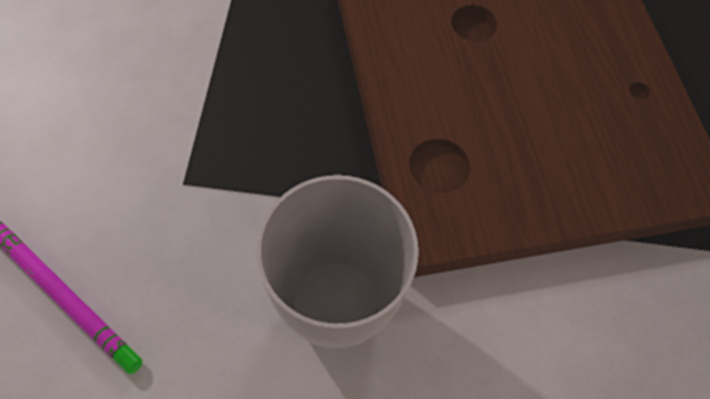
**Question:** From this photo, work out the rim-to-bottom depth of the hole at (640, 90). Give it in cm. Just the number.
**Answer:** 0.4

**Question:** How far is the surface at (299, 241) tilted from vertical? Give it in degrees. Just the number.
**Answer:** 9

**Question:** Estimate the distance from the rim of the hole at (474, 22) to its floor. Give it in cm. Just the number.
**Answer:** 0.9

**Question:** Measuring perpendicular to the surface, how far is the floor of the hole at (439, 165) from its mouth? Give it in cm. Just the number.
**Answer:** 0.6

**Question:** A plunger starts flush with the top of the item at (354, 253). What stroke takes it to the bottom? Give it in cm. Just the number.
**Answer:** 6.8

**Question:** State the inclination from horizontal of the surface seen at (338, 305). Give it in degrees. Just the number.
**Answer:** 0

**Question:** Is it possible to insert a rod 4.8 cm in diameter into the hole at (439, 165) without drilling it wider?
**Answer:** No

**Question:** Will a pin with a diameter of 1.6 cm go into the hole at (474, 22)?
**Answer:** Yes

